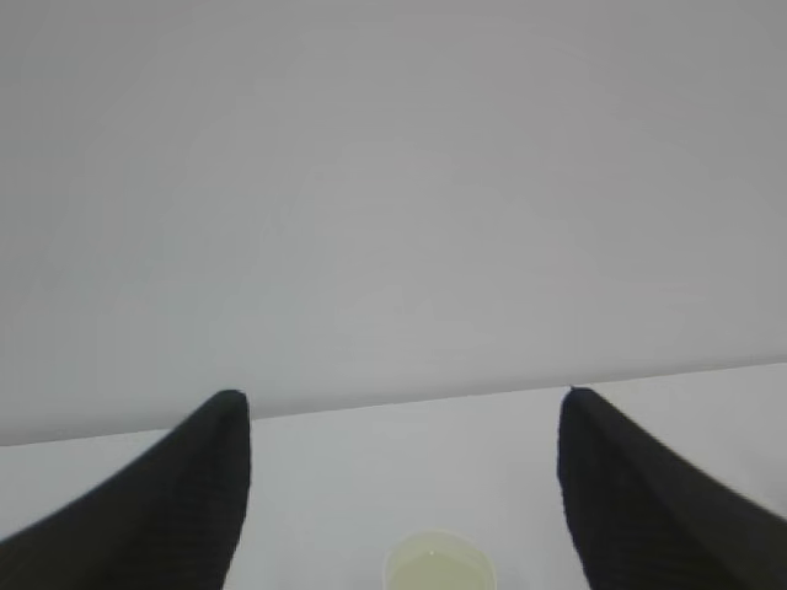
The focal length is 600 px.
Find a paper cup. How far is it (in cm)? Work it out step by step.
Pixel: (440, 562)
Edge pixels: (387, 560), (488, 560)
Size in the image = 488 − 387 = 101 px
Real size ≈ 6.0 cm
Depth = focal length × real size ÷ size in the image = 600 × 6.0 ÷ 101 = 35.6 cm
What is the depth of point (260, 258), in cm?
54.6
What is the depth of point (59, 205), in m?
0.481
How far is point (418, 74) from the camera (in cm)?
50.0
